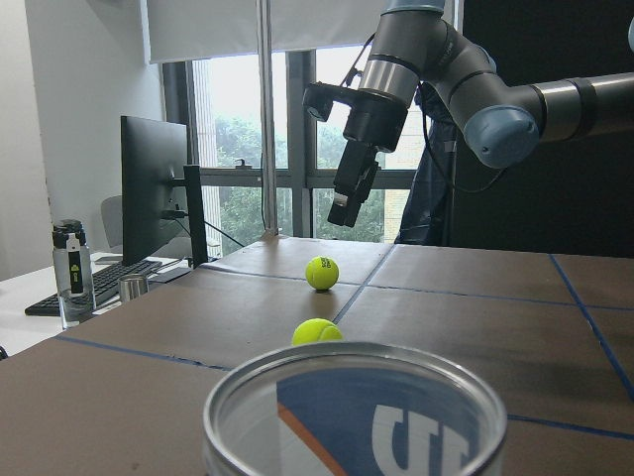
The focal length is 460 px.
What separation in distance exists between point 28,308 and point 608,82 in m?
1.218

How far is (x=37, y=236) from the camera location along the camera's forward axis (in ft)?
7.140

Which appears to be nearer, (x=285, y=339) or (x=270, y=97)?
(x=285, y=339)

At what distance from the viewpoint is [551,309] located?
80.7cm

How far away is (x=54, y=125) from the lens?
2.140 m

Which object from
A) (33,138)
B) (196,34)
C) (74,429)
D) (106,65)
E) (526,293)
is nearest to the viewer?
(74,429)

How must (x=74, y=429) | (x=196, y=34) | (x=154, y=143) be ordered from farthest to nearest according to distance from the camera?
(x=196, y=34), (x=154, y=143), (x=74, y=429)

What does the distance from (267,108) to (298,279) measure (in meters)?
0.575

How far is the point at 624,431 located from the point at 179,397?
483mm

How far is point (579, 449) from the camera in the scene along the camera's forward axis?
17.43 inches

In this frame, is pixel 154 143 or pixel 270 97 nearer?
pixel 154 143

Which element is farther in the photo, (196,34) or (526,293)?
(196,34)

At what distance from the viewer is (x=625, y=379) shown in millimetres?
571

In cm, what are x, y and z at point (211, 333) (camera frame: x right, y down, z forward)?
(-16.7, 14.6, 72.5)

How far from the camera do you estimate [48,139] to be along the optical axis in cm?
210.6

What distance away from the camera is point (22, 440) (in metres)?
0.466

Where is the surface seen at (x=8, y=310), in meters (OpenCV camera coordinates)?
(-0.742, 0.169, 1.102)

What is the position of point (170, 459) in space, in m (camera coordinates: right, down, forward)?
(-0.140, 0.208, 0.438)

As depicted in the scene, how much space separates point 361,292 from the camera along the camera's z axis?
0.910m

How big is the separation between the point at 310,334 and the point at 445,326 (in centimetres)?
26.8

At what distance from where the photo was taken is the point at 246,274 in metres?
1.051

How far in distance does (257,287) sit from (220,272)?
150mm

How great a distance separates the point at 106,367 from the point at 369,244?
0.837 m
